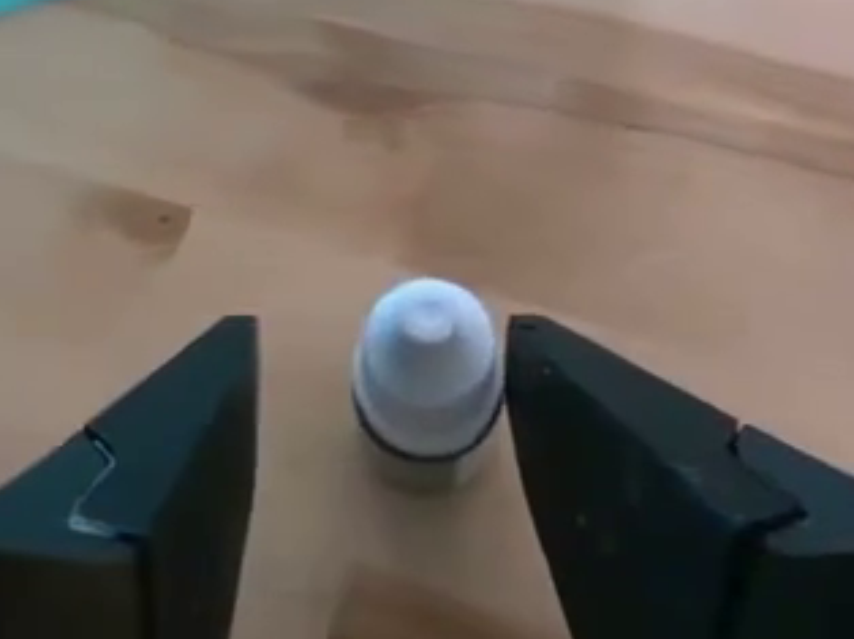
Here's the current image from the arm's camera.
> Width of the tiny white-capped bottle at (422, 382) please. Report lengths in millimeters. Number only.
19
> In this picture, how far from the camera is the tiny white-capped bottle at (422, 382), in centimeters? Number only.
10.7
